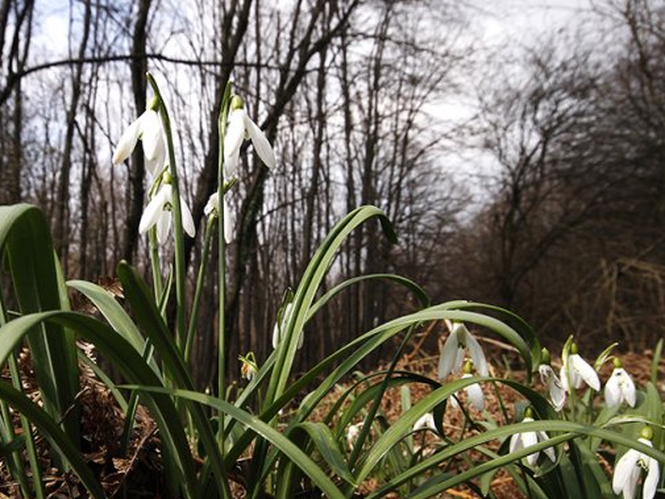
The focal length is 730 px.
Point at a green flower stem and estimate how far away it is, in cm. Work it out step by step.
Position in the image: (221, 266)
Endpoints: (221, 453), (229, 82)
Size in the image = √((229 - 221)² + (453 - 82)²) = 371 px
True size ≈ 13.8 cm
Distance = focal length · true size / size in the image = 730 · 13.8 / 371 = 27.2 cm
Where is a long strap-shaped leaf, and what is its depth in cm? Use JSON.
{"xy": [178, 379], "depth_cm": 21.8}
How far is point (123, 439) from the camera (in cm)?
24.1
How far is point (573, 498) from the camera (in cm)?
27.3
